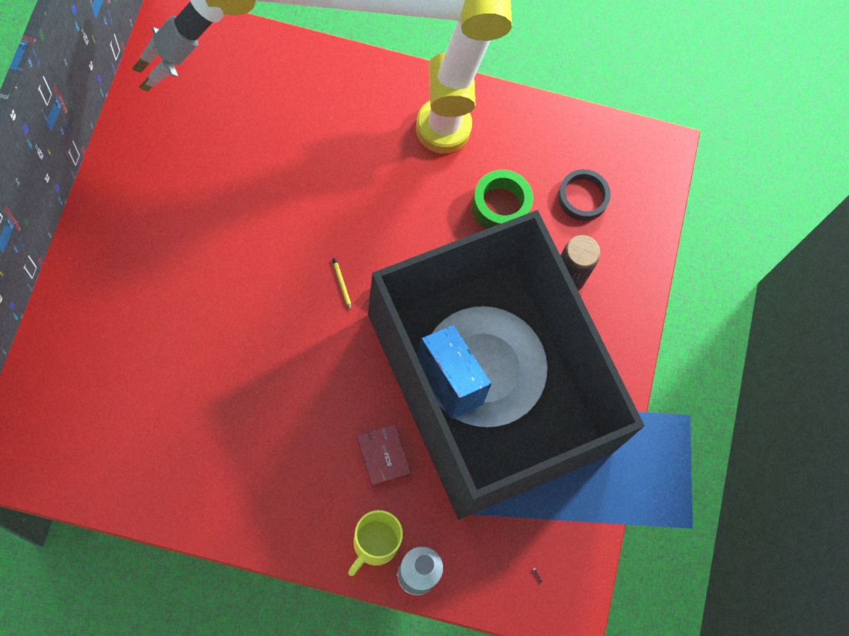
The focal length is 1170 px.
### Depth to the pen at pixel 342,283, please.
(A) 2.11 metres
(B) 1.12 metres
A

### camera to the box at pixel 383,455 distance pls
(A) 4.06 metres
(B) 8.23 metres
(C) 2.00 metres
C

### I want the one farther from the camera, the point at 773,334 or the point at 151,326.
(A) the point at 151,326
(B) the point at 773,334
B

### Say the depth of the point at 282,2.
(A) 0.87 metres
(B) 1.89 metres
B

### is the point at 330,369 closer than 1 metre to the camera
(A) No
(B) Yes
A

